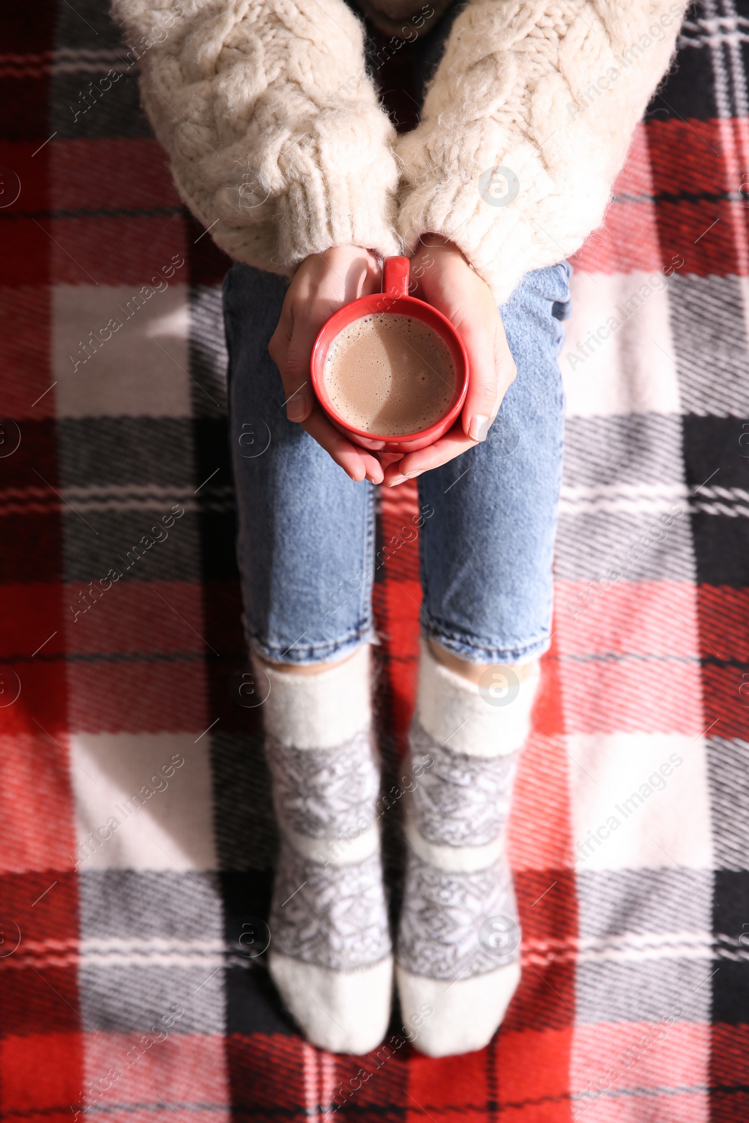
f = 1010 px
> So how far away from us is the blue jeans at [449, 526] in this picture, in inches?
28.3
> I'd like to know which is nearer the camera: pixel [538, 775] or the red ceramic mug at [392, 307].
red ceramic mug at [392, 307]
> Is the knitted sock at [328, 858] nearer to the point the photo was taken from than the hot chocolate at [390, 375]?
no
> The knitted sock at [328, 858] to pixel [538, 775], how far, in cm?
21.0
